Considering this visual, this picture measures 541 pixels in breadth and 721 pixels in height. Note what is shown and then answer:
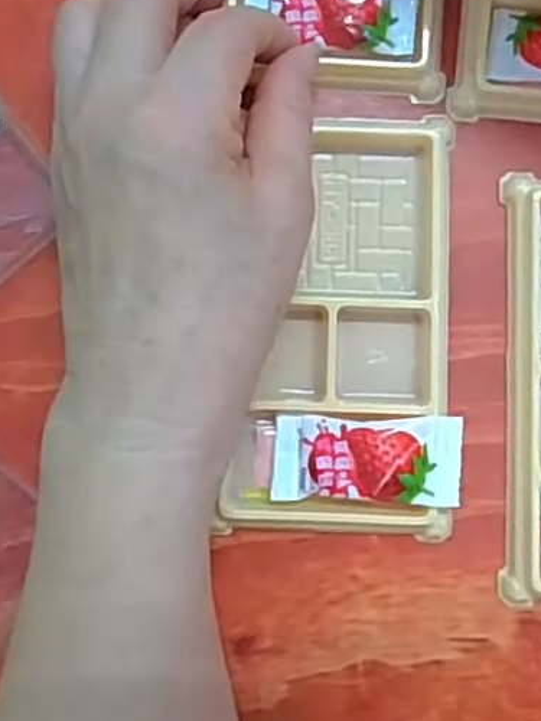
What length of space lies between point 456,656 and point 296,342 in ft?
0.37

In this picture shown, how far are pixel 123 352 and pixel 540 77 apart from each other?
16.4 cm

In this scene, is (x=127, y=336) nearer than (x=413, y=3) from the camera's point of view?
Yes

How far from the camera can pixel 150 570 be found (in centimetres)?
23.3

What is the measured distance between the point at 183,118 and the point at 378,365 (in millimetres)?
115

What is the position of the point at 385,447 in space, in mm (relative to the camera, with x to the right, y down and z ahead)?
(36, 26, 277)

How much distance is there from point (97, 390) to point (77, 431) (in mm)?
13

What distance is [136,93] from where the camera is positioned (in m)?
0.22

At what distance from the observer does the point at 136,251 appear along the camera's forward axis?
22.1 centimetres

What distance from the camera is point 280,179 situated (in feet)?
0.78

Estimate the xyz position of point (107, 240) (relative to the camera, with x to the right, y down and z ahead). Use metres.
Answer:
(-0.043, -0.032, 0.226)

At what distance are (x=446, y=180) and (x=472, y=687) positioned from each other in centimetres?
16.4

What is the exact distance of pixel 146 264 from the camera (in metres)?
0.22

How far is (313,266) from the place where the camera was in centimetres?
28.9

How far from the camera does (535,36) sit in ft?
0.90

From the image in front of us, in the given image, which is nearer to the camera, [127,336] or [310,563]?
[127,336]

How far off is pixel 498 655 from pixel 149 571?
127mm

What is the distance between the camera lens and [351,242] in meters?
0.29

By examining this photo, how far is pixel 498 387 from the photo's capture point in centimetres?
28.9

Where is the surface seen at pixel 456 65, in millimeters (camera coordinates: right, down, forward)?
(64, -102, 285)
